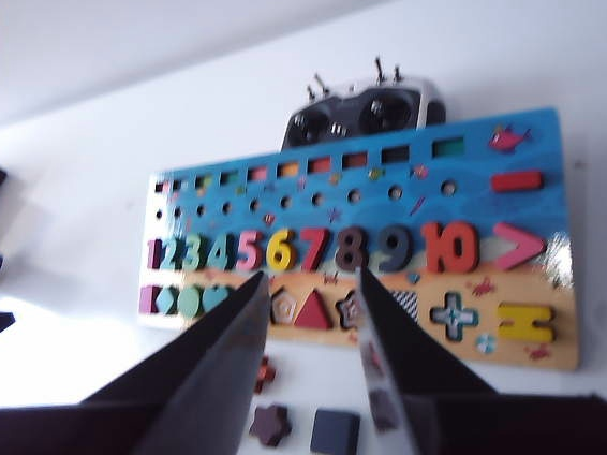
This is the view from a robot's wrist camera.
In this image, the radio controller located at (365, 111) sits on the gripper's right.
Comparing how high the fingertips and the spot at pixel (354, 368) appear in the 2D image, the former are higher.
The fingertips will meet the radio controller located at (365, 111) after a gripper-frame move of 32mm to the right, 37mm down and 332mm forward.
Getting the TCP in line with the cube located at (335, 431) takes 5mm to the right and 222mm down.
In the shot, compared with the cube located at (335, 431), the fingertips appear higher.
